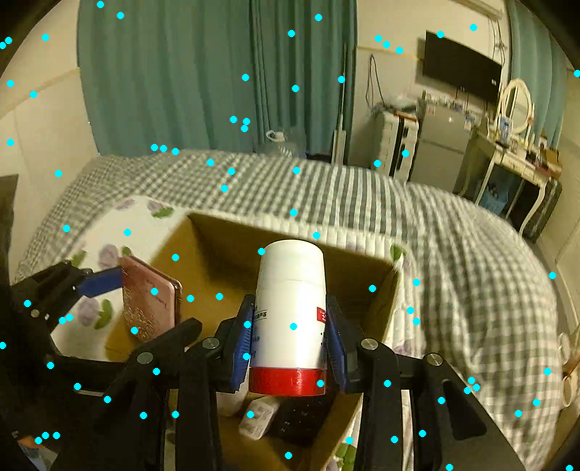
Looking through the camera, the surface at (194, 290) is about 27.1 centimeters away.
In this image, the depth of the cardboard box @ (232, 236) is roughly 23.4 centimeters.
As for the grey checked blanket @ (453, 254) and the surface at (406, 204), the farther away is the surface at (406, 204).
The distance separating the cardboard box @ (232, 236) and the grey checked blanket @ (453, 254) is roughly 31.1 centimeters.
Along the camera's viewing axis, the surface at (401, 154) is 138.7 centimeters out.
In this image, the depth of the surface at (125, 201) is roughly 35.1 centimeters.
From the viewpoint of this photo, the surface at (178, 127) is 111.3 centimeters away.
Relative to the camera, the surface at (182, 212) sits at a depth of 38.9 centimeters.
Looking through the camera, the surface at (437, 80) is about 114.3 centimeters away.
